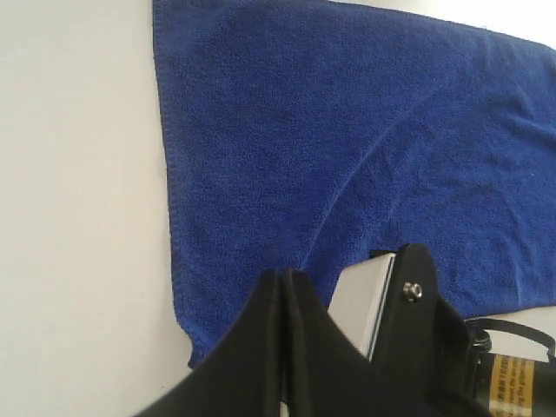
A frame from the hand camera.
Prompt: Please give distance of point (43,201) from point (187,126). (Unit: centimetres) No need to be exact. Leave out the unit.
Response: 10

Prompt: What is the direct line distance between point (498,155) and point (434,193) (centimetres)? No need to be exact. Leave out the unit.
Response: 9

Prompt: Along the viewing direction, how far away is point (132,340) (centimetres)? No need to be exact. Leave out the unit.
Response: 24

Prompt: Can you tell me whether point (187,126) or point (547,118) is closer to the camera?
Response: point (187,126)

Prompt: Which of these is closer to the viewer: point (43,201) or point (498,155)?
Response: point (43,201)

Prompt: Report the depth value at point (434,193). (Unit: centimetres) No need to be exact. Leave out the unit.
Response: 36

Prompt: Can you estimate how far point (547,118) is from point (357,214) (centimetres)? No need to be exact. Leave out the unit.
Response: 27

